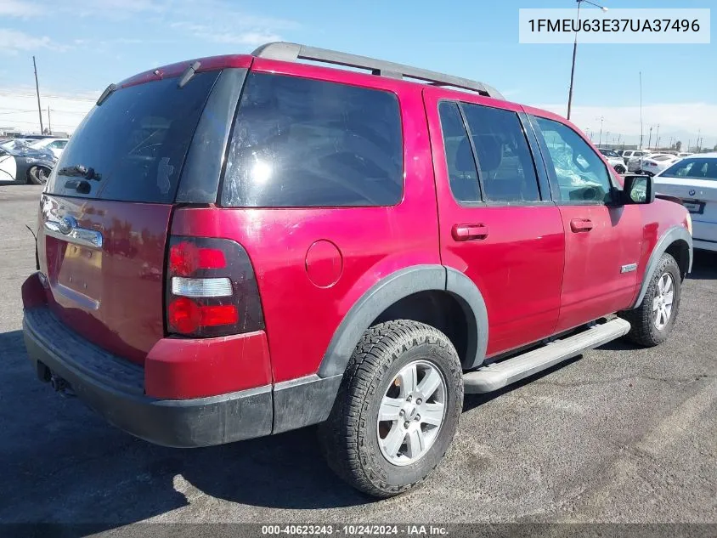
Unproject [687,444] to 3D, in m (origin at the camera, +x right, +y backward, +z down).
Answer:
(1.89, -3.30, 1.01)

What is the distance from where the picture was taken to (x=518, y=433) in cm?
342

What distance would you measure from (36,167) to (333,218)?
60.6 ft

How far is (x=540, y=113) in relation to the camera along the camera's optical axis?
382 centimetres

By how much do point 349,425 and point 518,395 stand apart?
6.18 ft

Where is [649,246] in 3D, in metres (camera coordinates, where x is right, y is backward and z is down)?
(2.26, -4.46, -0.17)

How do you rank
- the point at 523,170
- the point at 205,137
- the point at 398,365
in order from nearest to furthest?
the point at 205,137 → the point at 398,365 → the point at 523,170

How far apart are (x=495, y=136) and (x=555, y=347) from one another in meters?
1.42

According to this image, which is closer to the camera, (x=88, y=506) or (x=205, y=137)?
(x=205, y=137)

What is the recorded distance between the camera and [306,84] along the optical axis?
2.49m

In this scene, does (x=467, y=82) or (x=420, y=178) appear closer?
(x=420, y=178)

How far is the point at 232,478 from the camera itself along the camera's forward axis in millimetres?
2924

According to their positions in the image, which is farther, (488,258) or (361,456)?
(488,258)

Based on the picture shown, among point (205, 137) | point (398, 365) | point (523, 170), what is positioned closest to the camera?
point (205, 137)

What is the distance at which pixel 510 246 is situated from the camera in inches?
126

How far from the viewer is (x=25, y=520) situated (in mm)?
2536

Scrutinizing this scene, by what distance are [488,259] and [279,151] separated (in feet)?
4.33

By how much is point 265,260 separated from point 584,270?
2.44m

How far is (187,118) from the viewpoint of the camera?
2.33m

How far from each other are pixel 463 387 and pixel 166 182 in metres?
1.78

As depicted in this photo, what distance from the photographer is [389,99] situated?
2818 millimetres

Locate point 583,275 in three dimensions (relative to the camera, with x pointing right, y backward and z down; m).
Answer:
(1.48, -3.78, 0.04)

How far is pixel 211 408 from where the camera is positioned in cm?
216
